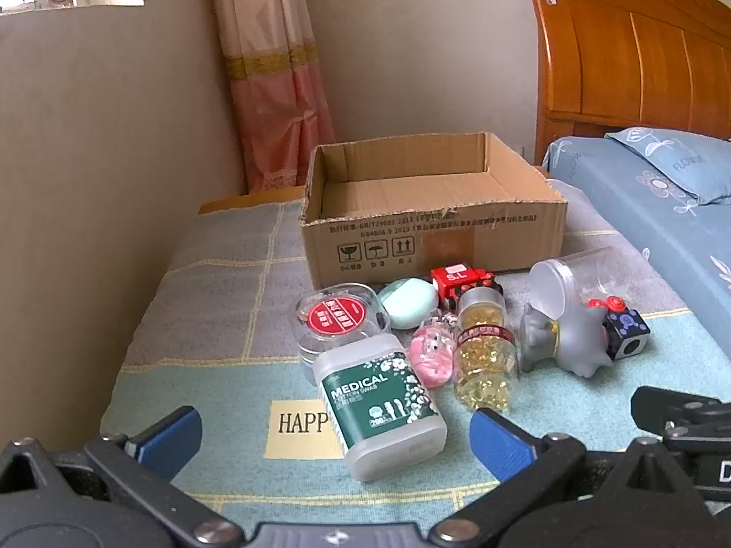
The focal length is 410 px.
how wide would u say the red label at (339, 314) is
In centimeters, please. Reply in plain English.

From the image, the width of the red label at (339, 314) is estimated at 4.4 cm.

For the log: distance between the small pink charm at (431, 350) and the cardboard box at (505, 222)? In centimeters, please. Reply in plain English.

distance from the small pink charm at (431, 350) to the cardboard box at (505, 222) is roughly 14.9 cm

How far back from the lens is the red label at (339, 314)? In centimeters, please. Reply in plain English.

The estimated depth of the red label at (339, 314) from the camera is 31.3 cm.

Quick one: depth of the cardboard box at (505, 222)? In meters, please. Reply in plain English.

From the viewpoint of this photo, the cardboard box at (505, 222) is 0.348 m away.

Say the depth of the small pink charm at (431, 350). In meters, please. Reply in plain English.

The small pink charm at (431, 350) is at a depth of 0.295 m.

